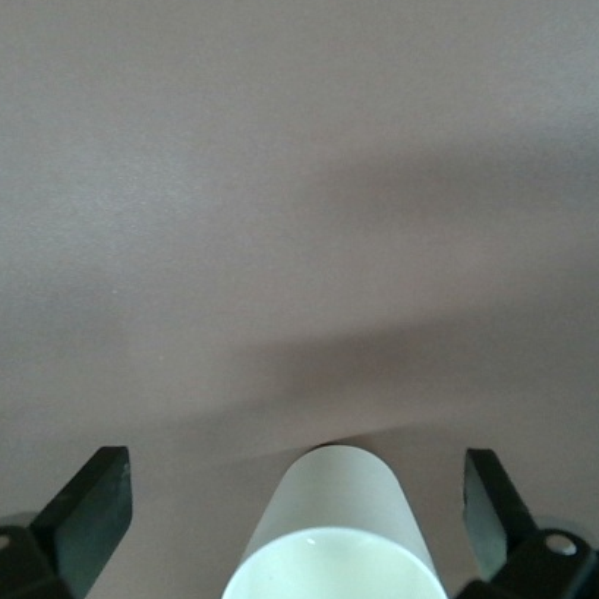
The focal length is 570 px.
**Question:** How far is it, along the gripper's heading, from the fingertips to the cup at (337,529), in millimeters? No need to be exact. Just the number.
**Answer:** 12

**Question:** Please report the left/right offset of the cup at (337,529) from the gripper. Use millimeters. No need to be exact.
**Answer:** right: 12

